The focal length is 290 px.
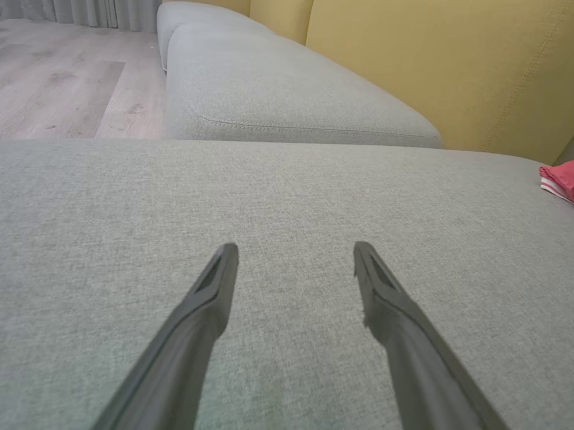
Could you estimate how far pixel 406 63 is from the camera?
2.653ft

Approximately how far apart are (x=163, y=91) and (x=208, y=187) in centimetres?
156.6

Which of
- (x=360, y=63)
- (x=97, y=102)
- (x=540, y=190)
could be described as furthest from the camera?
(x=97, y=102)

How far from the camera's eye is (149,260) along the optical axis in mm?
150

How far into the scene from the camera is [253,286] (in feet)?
0.48

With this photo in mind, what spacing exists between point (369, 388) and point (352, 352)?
0.02 meters

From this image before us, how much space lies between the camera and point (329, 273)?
0.16m

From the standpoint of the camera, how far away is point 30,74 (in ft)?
4.71

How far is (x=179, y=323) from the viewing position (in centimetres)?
6.9

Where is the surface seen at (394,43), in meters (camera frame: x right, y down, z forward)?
(0.313, -0.500, 0.850)

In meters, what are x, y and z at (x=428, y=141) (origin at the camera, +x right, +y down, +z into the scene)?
(0.297, -0.154, 0.609)

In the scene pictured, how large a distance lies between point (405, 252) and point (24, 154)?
296 mm

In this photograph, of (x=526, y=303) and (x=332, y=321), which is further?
(x=526, y=303)

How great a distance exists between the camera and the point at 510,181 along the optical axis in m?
0.34

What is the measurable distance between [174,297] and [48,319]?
0.05 meters

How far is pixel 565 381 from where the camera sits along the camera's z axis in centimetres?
13.1

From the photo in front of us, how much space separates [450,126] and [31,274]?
0.78 metres

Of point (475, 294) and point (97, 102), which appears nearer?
point (475, 294)

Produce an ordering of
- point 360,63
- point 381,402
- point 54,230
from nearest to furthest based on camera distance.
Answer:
1. point 381,402
2. point 54,230
3. point 360,63

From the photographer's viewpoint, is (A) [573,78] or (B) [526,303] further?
(A) [573,78]

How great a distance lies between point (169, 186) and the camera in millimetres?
209

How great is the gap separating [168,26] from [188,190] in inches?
62.39

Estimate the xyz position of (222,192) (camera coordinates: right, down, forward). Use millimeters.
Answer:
(-46, -16, 211)
